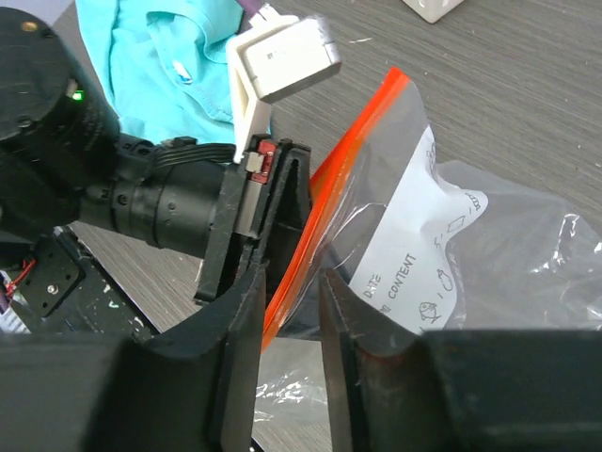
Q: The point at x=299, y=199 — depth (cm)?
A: It's 18.4 centimeters away.
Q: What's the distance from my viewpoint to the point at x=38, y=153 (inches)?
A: It's roughly 5.3 inches from the lens.
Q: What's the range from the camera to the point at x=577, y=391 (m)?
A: About 0.031 meters from the camera.
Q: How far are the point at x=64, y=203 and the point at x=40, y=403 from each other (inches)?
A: It's about 7.1 inches.
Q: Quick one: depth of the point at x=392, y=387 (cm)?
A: Its depth is about 4.9 centimeters.
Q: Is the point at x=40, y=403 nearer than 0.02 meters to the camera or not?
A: no
